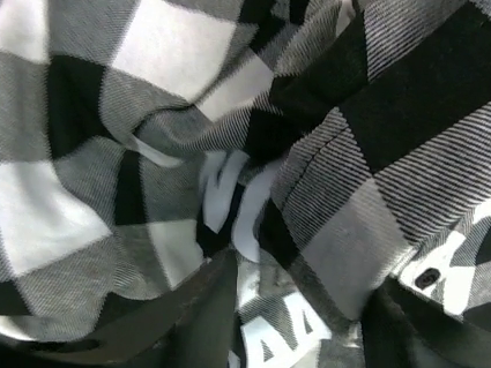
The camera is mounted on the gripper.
For this image, determine the depth of the close shirt at (399, 124). Answer in mm.
121 millimetres.
Before grasping the close shirt at (399, 124), should you move the gripper right? Yes or no?
Yes.
